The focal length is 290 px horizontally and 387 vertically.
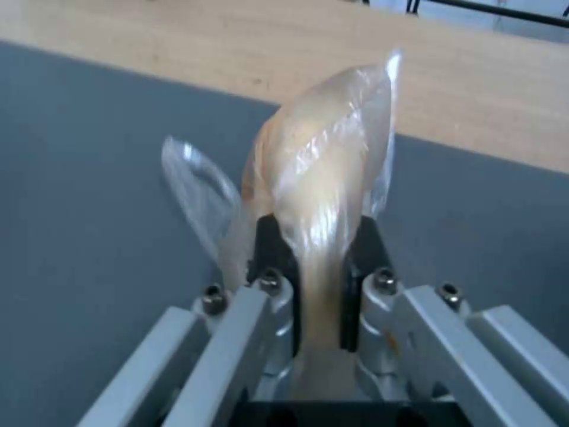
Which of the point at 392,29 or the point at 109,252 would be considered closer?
the point at 109,252

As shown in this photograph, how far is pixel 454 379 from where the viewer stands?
2.46 inches

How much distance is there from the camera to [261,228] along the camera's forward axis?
117mm

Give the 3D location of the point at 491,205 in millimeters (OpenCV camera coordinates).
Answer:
(142, -3, 197)

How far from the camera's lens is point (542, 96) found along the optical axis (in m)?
0.299

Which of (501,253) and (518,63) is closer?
(501,253)

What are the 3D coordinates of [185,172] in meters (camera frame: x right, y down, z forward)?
(-0.060, -0.018, 0.173)

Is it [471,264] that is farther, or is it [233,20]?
[233,20]

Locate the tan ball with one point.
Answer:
(320,172)

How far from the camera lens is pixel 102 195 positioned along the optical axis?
172 mm

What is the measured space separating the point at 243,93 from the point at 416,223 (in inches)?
6.27

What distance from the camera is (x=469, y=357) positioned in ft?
0.205

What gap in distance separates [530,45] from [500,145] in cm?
23.9

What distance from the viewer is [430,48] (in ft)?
1.131

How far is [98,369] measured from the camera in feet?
0.394

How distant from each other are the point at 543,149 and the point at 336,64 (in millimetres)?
190

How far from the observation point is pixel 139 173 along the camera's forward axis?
18.4 cm

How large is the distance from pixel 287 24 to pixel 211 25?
9.0 cm
